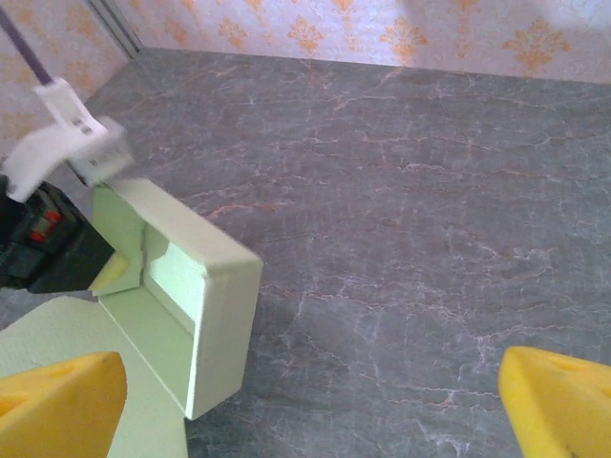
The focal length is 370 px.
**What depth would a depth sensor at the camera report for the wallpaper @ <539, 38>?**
0.367 m.

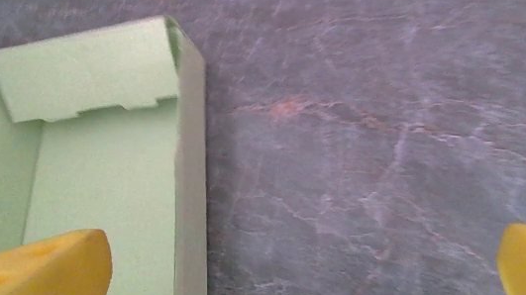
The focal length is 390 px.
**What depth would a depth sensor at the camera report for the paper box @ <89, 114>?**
0.221 m.

